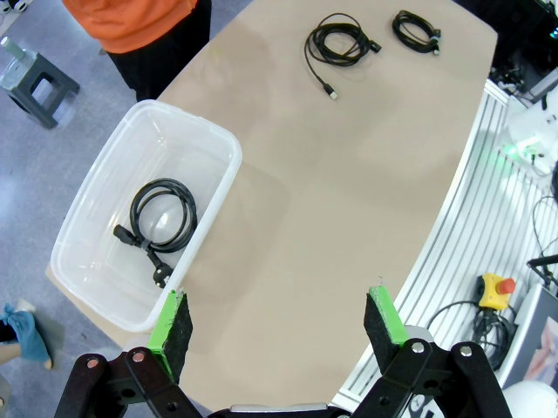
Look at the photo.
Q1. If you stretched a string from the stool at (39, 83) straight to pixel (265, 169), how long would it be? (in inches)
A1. Around 81.1 inches

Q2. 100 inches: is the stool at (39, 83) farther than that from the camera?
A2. No

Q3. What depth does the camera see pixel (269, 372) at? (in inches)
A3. Around 19.6 inches

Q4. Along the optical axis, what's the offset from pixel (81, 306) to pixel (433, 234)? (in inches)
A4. Around 7.5 inches

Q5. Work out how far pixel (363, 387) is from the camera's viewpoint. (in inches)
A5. Around 24.9 inches

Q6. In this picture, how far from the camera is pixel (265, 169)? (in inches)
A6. Around 22.4 inches

